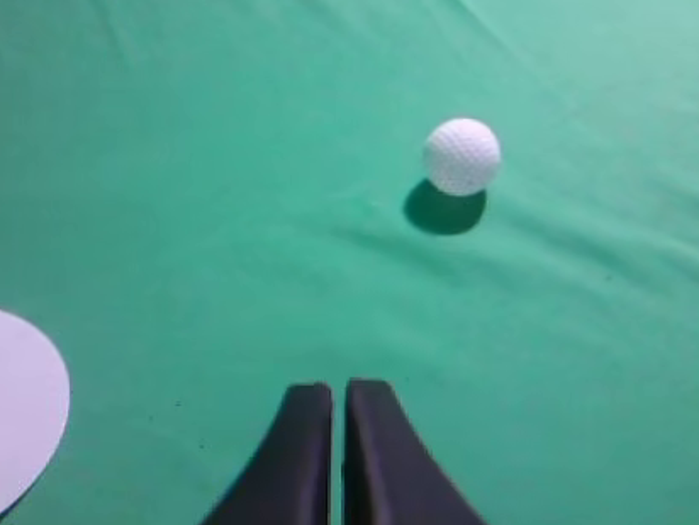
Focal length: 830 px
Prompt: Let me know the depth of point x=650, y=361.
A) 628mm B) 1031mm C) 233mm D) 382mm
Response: D

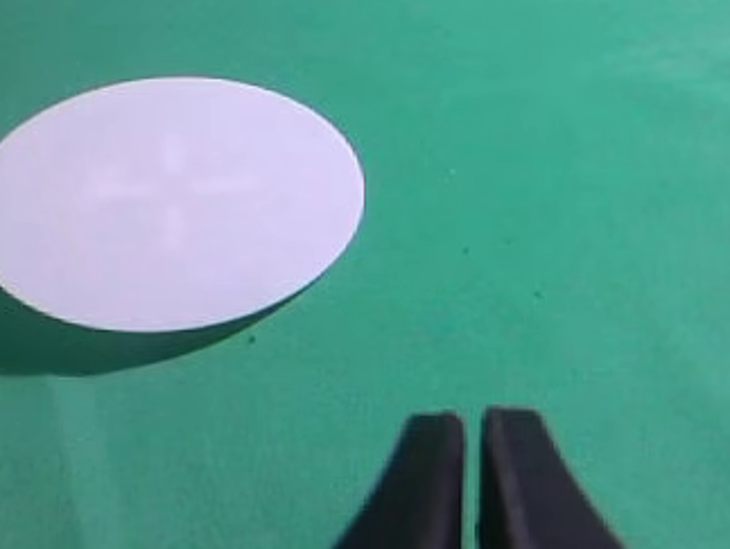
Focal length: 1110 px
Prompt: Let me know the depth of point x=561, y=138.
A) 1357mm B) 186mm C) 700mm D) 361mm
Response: D

